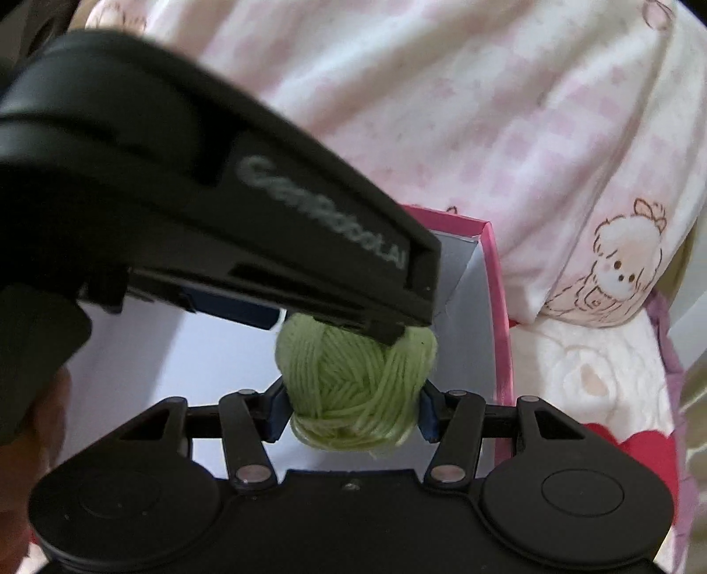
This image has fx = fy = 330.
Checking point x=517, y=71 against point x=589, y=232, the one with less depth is point x=517, y=71.
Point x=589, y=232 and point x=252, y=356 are 31.0 centimetres apart.
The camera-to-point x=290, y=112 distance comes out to 21.1 centimetres.
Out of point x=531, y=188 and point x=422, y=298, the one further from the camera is point x=531, y=188.
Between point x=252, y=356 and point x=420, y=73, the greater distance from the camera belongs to point x=252, y=356.
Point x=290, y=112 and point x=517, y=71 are 17.6 centimetres apart.
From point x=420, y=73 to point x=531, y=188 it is 12.3 centimetres.
